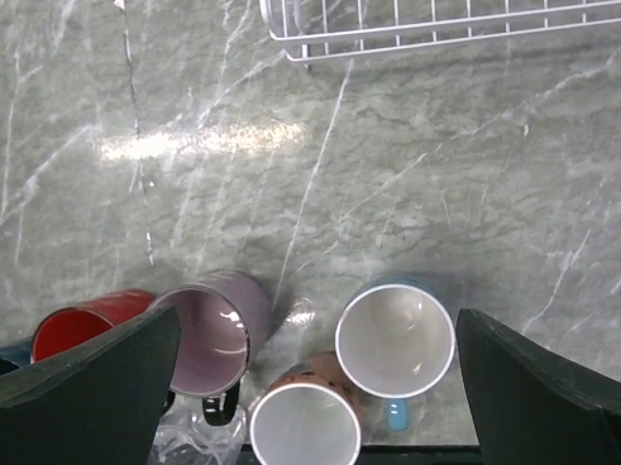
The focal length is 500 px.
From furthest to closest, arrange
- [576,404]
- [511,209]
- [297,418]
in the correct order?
1. [511,209]
2. [297,418]
3. [576,404]

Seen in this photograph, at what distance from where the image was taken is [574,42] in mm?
393

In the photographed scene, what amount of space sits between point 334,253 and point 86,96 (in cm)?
26.7

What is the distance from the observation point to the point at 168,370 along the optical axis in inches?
5.59

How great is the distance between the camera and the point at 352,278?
0.44 meters

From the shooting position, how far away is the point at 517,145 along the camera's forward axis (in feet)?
1.34

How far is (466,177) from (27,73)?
408 millimetres

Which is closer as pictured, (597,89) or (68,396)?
(68,396)

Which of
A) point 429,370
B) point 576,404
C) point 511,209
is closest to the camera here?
point 576,404

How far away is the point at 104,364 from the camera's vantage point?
0.342 feet

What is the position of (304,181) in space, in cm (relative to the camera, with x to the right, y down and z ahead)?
(-0.5, -4.4, 44.0)

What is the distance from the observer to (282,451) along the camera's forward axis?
36.8 cm

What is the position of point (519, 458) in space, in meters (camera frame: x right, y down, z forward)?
(0.042, 0.045, 0.095)

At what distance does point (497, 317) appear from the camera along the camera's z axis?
0.42 metres

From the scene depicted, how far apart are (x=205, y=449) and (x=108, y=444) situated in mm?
344

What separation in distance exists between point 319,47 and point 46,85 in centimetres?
25.5

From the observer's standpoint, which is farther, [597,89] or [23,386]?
[597,89]

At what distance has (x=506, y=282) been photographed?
0.42 metres

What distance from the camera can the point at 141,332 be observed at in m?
0.12

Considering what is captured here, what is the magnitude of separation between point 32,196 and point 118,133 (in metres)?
0.11

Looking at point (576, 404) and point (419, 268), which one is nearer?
point (576, 404)

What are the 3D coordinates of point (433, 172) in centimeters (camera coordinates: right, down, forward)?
(10.4, -5.1, 42.1)

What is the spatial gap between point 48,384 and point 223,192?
14.63 inches
